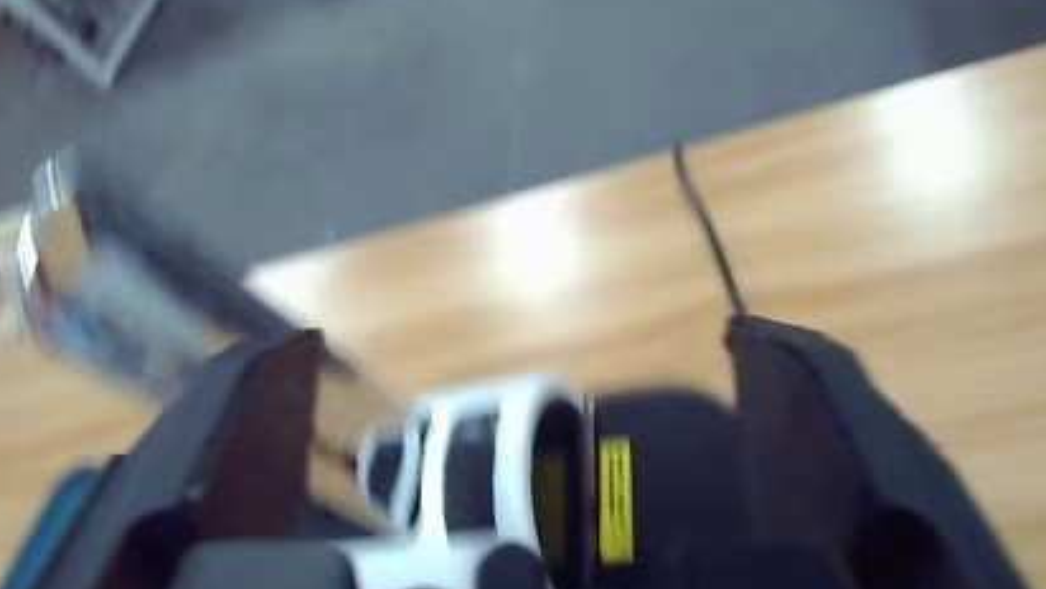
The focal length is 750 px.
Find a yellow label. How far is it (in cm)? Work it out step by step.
Location: (615, 448)
Endpoints: (616, 437), (616, 564)
Apparent span = 564 - 437 = 127 px
Physical span ≈ 5.1 cm
Depth = focal length × physical span / apparent span = 750 × 5.1 / 127 = 30.1 cm
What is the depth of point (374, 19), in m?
2.701
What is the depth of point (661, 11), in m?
2.005
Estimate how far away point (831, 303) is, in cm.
48.5
